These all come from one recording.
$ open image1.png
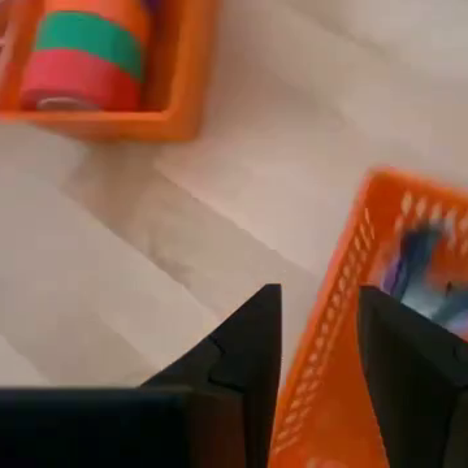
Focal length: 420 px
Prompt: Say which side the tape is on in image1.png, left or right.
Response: left

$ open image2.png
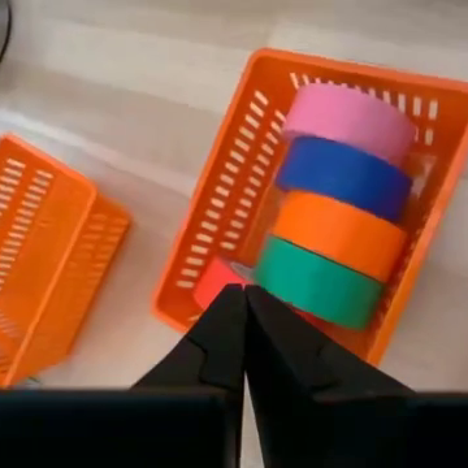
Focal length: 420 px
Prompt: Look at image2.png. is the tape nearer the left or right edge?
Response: right

